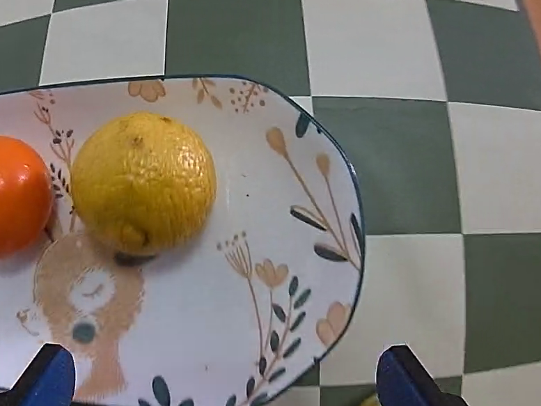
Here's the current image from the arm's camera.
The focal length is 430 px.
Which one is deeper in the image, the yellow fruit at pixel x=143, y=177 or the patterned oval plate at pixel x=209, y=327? The patterned oval plate.
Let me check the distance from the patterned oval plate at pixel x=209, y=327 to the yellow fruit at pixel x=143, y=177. 8.2cm.
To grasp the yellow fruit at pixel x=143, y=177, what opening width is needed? 5.7cm.
